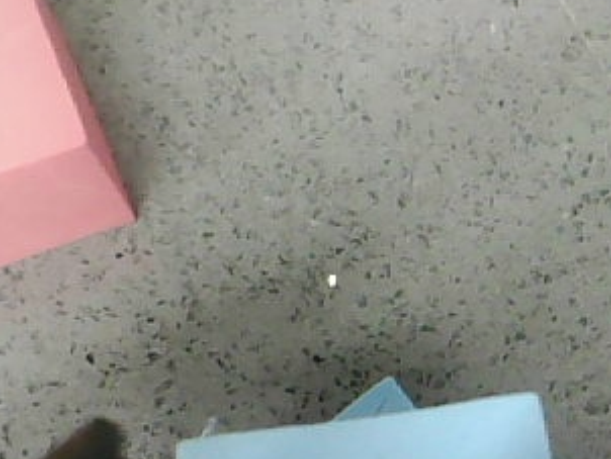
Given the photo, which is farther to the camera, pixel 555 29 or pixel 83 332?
pixel 555 29

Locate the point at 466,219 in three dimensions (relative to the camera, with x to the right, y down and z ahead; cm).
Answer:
(4.7, -0.3, 28.6)

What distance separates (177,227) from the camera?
0.937 feet

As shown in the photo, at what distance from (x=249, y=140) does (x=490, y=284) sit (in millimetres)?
81

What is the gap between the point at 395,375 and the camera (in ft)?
0.897

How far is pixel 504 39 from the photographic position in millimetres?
303

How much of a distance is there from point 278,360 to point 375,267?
3.8cm

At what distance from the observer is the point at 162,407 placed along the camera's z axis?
0.271 m

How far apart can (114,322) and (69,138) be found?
0.066 meters

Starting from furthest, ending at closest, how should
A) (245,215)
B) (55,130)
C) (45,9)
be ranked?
1. (245,215)
2. (45,9)
3. (55,130)

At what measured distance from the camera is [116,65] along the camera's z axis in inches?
11.80

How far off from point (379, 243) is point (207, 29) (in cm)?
8.3

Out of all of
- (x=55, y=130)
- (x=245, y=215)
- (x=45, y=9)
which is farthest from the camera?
(x=245, y=215)

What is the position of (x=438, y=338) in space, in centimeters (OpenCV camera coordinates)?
(3.7, 3.1, 27.6)

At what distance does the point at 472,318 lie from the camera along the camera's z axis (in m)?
0.278

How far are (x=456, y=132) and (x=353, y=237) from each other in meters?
0.045

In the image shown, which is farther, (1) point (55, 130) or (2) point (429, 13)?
(2) point (429, 13)

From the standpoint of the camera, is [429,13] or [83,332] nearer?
[83,332]

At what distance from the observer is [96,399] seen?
272 millimetres

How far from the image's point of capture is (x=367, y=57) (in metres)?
0.301

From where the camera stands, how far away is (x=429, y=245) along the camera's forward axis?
0.284 metres

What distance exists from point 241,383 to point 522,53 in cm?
13.1

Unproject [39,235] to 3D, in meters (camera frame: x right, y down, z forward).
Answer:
(-0.069, 0.002, 0.270)
